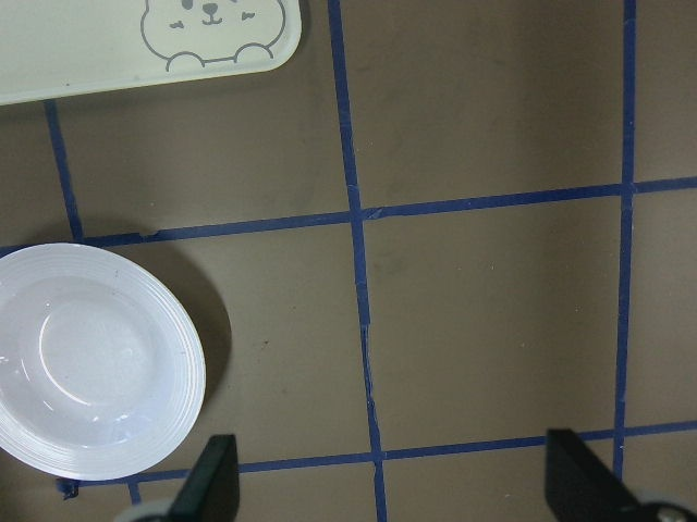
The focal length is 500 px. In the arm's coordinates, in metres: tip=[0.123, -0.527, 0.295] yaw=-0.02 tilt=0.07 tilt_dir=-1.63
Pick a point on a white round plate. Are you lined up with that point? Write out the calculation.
White round plate: at (102, 369)
Spot straight below the gripper: (365, 269)
Offset right in the image ≈ -0.246 m
Offset up in the image ≈ -0.090 m
Image right, in the arm's axes = (cos(yaw), sin(yaw)) = (cos(-0.02), sin(-0.02)) = (1.000, -0.020)
Image up, in the arm's axes = (-sin(yaw), cos(yaw)) = (0.020, 1.000)
Move = offset right × image right + offset up × image up = -0.246 × (1.000, -0.020) + (-0.090) × (0.020, 1.000) = (-0.248, -0.085) m
Goal = tip + move = (0.123, -0.527) + (-0.248, -0.085) = (-0.125, -0.612) m
Length of the move = √((-0.248)² + (-0.085)²) = 0.262 m
Lined up (within 0.02 m)? 0.262 ≥ 0.02, so no
